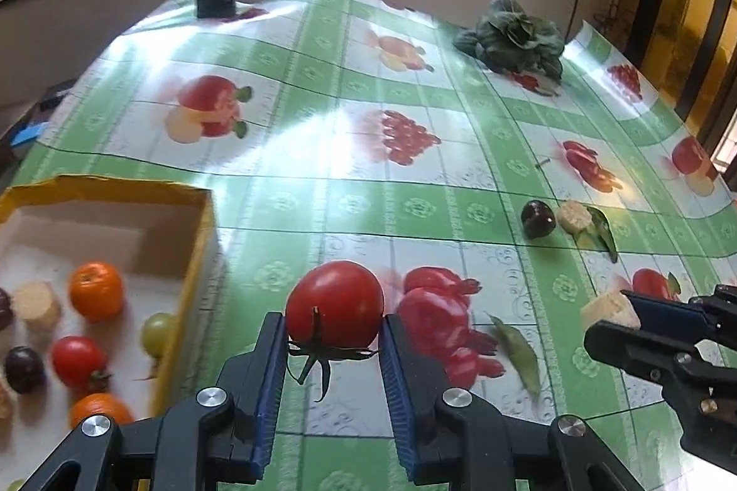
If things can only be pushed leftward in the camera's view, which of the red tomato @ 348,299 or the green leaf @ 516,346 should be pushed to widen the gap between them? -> The red tomato.
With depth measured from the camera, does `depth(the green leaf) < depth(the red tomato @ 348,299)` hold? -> No.
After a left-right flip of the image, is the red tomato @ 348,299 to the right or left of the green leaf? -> Right.
